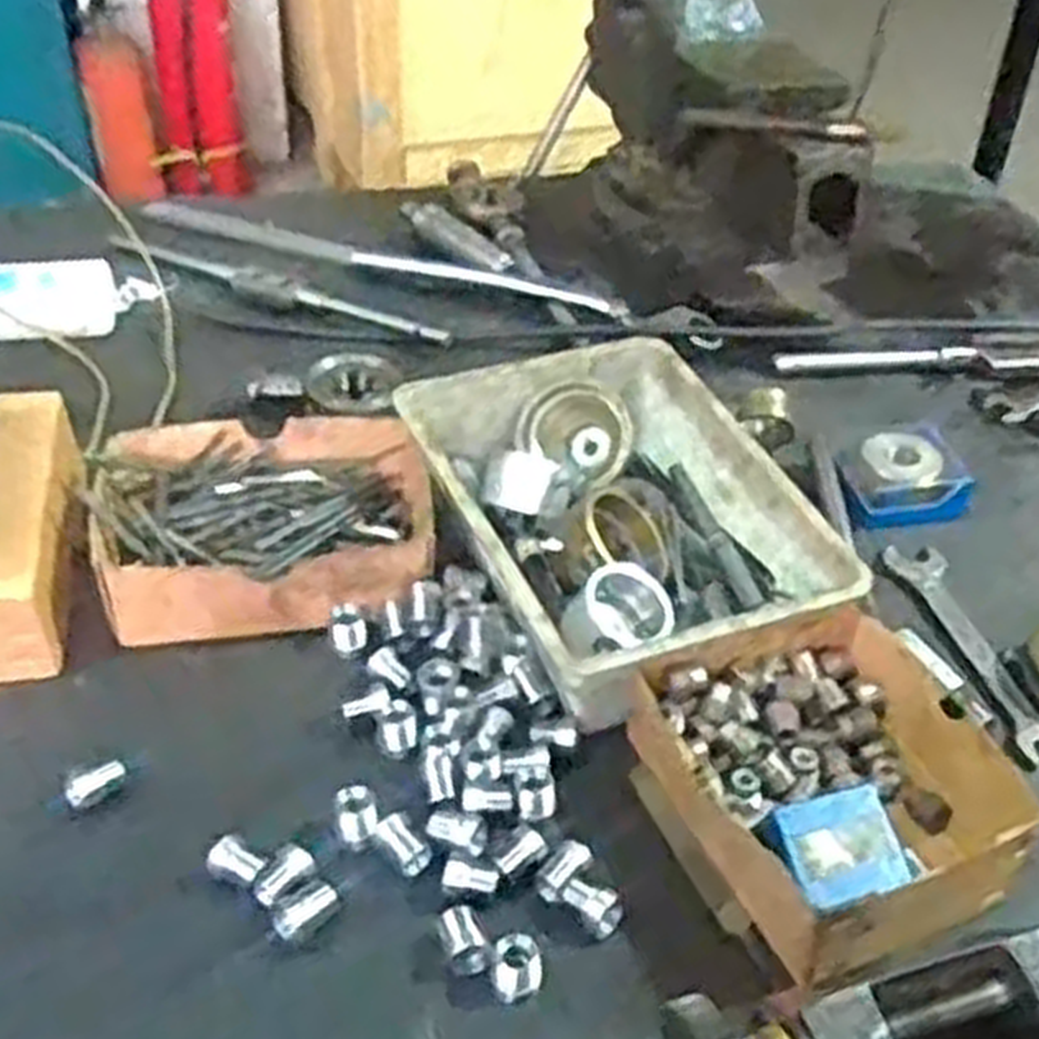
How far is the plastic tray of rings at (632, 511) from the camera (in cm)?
70.1
